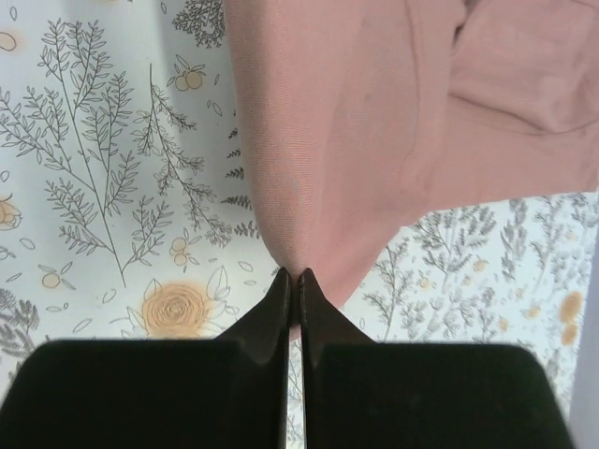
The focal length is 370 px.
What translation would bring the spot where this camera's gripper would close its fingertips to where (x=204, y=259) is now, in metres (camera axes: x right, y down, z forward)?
(-0.064, 0.002, 0.104)

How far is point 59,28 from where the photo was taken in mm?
193

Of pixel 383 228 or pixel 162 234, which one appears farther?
pixel 383 228

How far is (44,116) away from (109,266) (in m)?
0.09

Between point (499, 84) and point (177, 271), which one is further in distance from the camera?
point (499, 84)

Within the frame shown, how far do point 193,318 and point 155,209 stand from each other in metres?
0.08

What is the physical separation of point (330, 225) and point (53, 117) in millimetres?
181

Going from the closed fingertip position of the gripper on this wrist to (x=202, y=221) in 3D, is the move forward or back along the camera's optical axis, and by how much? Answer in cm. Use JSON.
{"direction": "forward", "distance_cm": 9.7}

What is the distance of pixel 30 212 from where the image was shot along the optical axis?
0.683ft

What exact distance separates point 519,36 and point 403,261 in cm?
20.5

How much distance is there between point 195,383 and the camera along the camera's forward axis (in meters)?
0.03

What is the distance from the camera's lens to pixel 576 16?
313mm

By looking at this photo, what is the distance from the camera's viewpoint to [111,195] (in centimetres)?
22.2

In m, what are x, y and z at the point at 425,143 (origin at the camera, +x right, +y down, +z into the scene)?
(0.096, -0.065, 0.282)

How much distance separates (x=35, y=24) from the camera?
0.19 meters

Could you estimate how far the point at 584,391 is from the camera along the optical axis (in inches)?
19.58

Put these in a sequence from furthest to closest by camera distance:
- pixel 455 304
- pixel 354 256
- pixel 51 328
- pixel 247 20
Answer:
pixel 455 304 → pixel 354 256 → pixel 51 328 → pixel 247 20

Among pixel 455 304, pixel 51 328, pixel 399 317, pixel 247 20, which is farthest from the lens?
pixel 455 304

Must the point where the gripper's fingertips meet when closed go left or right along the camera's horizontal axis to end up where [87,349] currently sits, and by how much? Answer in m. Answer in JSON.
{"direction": "left", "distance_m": 0.018}

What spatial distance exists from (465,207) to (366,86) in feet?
0.52

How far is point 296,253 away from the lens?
142 mm

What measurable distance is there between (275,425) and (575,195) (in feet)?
1.47

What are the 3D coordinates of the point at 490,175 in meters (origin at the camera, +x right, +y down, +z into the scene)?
(0.169, -0.047, 0.322)

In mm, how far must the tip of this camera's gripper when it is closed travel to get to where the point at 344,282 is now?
145

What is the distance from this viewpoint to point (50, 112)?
0.20 meters

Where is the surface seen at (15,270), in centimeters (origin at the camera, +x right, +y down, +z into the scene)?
(-16.6, 2.5, 21.2)

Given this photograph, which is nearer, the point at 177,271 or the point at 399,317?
the point at 177,271
